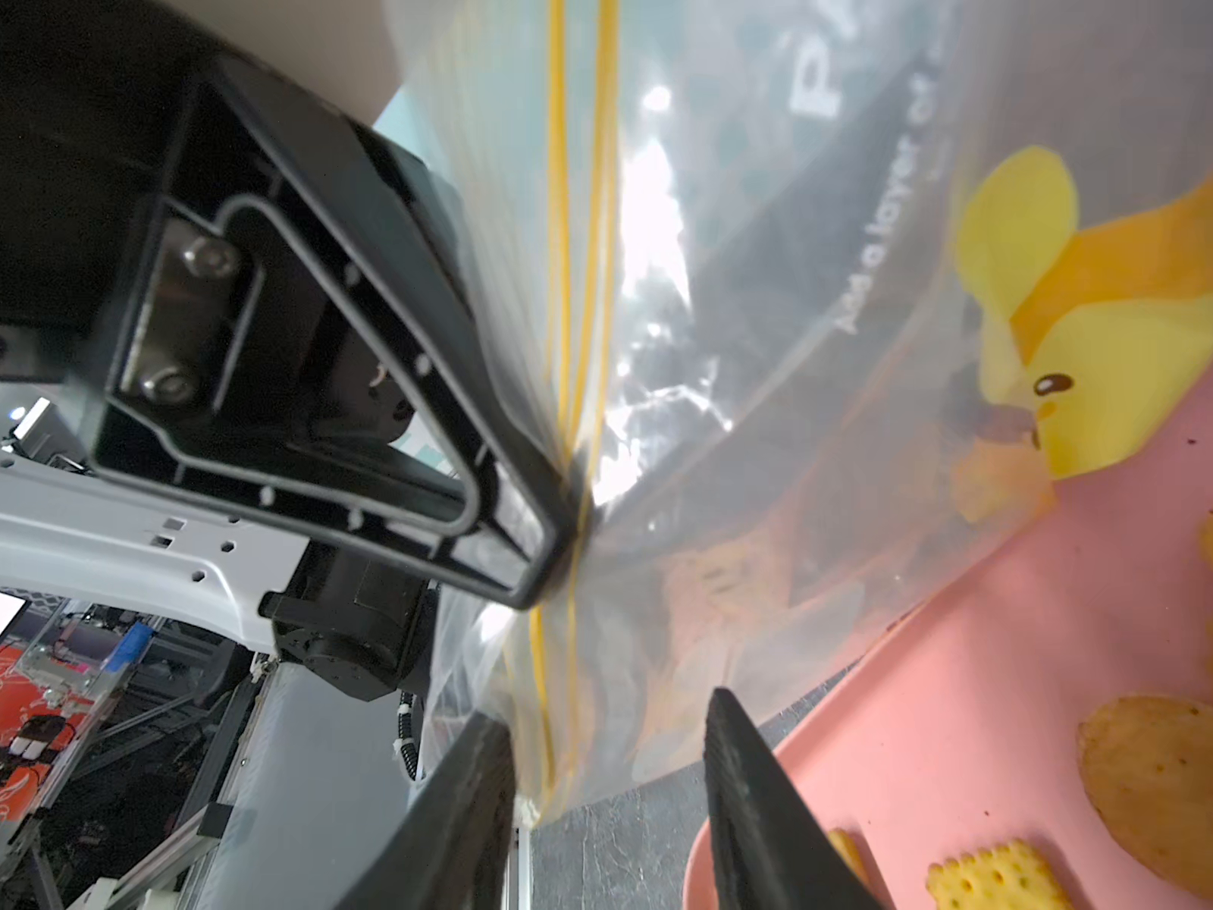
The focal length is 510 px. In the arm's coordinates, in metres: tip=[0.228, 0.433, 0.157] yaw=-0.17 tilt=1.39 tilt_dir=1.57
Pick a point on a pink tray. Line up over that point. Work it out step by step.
Pink tray: pixel (929, 760)
Spot straight below the gripper: (904, 878)
Gap right in the image ≈ 0.021 m
Gap up in the image ≈ 0.027 m
Image right, in the arm's axes = (cos(yaw), sin(yaw)) = (cos(-0.17), sin(-0.17)) = (0.986, -0.169)
Image up, in the arm's axes = (-sin(yaw), cos(yaw)) = (0.169, 0.986)
Move = gap right × image right + gap up × image up = 0.021 × (0.986, -0.169) + 0.027 × (0.169, 0.986) = (0.025, 0.023) m
New position = tip + move = (0.228, 0.433) + (0.025, 0.023) = (0.253, 0.456) m
Length of the move = √(0.025² + 0.023²) = 0.034 m
Already lined up (within 0.02 m)? 0.034 ≥ 0.02, so no
